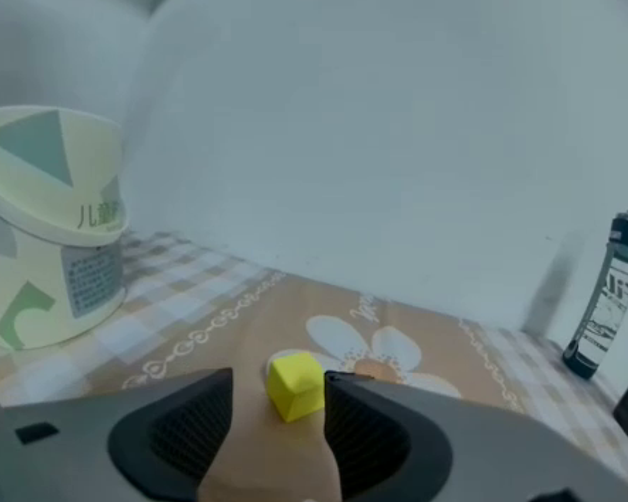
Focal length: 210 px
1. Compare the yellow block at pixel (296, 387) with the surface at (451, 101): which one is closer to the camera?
Looking at the yellow block at pixel (296, 387) and the surface at (451, 101), what sits nearer the lens is the yellow block at pixel (296, 387).
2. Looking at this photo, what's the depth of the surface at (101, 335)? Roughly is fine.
The camera's distance to the surface at (101, 335) comes out to 12 cm.
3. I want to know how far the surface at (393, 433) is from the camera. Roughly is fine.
Along the camera's viewing axis, the surface at (393, 433) is 6 cm out.
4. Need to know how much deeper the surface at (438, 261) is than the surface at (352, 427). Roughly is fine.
The range offset of the surface at (438, 261) beyond the surface at (352, 427) is 26 cm.
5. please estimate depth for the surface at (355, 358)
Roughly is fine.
Looking through the camera, the surface at (355, 358) is about 19 cm away.
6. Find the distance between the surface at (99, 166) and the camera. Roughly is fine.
Seen from the camera, the surface at (99, 166) lies at a depth of 12 cm.
